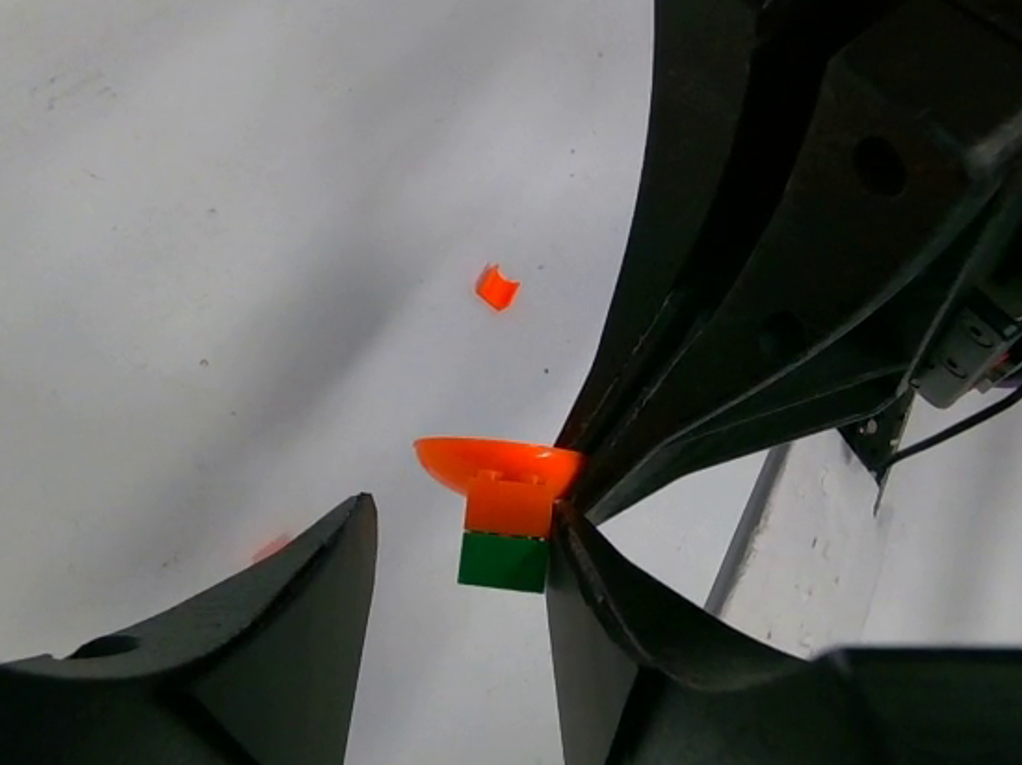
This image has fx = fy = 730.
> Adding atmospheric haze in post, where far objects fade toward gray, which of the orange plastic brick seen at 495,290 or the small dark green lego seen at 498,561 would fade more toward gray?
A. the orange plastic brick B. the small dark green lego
A
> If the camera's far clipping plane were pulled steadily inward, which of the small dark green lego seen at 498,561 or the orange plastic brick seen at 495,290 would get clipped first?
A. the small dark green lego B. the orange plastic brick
B
